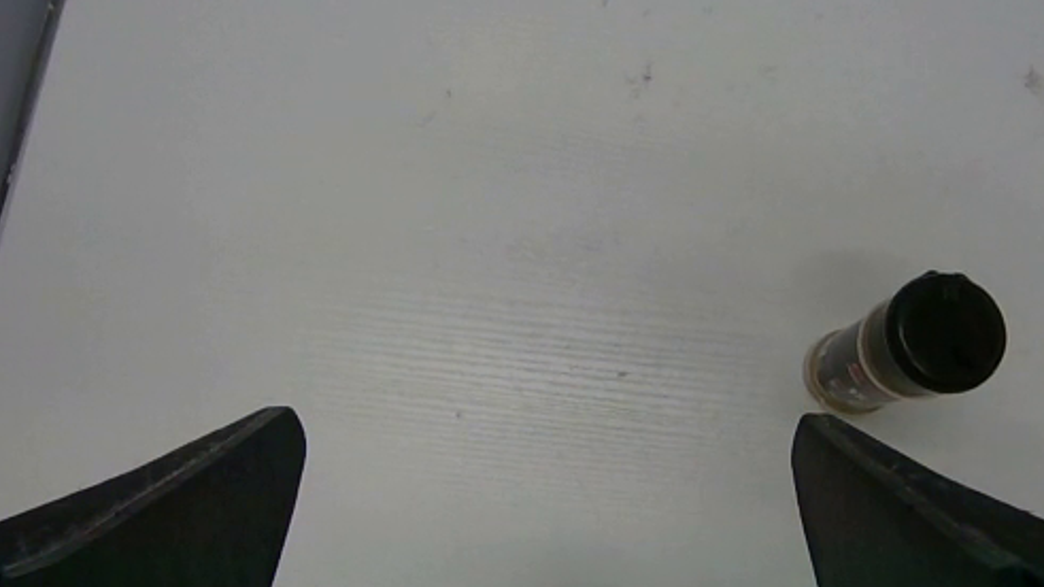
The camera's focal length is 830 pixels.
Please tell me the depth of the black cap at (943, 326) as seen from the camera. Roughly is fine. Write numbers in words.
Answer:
Two hundred seventy-three millimetres
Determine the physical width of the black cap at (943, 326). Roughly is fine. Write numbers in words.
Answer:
Thirty-eight millimetres
